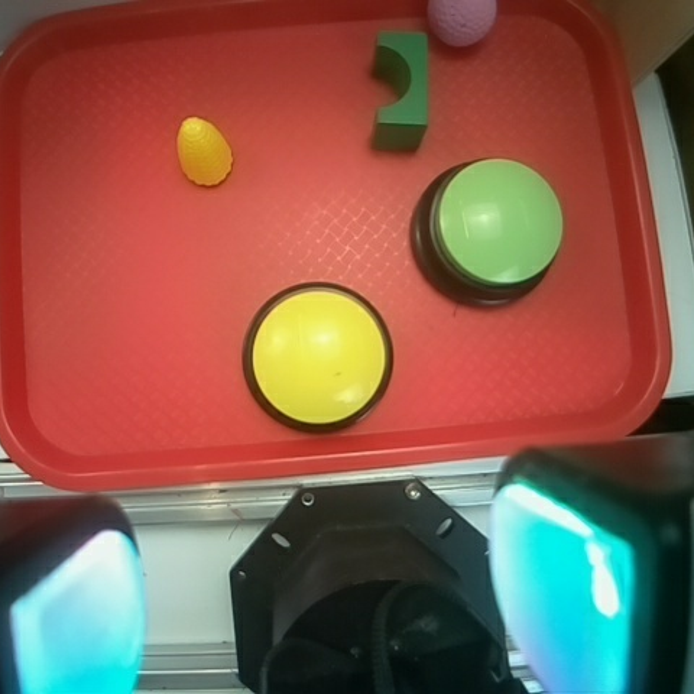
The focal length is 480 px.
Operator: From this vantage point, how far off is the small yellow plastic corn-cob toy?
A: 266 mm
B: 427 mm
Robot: A
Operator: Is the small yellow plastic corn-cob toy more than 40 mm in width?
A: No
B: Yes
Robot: A
